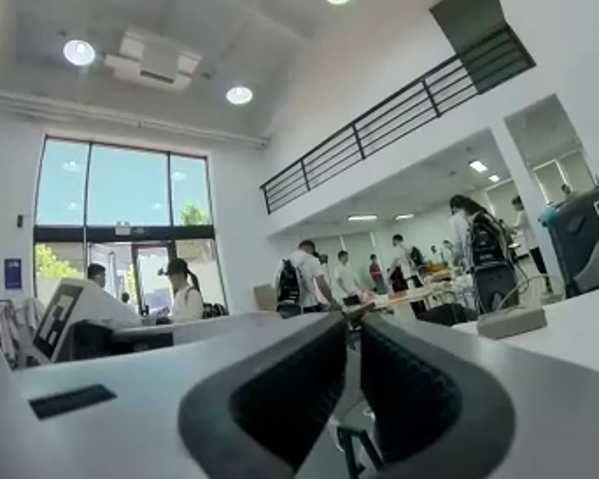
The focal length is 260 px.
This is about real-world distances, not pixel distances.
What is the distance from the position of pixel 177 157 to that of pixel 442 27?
578.5cm

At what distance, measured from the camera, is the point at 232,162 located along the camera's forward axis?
6037 millimetres

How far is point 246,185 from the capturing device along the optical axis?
6.096 m

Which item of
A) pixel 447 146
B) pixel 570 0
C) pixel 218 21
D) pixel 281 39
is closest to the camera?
pixel 570 0

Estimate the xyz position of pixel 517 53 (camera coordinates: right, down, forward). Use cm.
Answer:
(288.4, -244.9, 221.4)

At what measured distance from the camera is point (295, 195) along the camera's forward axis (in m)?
5.617

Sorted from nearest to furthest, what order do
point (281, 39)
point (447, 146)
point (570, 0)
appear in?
point (570, 0)
point (447, 146)
point (281, 39)

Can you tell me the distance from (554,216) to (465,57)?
3.097 meters

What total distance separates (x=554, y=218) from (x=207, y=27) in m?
5.522

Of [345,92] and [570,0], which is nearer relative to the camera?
[570,0]

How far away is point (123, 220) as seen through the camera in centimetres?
464.3

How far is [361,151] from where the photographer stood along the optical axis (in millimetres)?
4274

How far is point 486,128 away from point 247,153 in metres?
5.254

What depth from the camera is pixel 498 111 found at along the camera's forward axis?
247.5cm

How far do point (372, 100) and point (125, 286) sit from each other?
5.464 meters

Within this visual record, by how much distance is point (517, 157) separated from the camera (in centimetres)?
243.7

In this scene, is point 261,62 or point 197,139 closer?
point 261,62

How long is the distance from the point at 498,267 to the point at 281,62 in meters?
5.484

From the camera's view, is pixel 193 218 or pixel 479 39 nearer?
pixel 479 39

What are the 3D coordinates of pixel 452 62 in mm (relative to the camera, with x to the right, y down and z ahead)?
(2243, -2638, 2947)

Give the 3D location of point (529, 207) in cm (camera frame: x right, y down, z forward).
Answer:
(275.4, -27.5, 243.0)

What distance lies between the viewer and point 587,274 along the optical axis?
3.329 ft

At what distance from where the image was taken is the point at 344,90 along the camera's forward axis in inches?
175.65
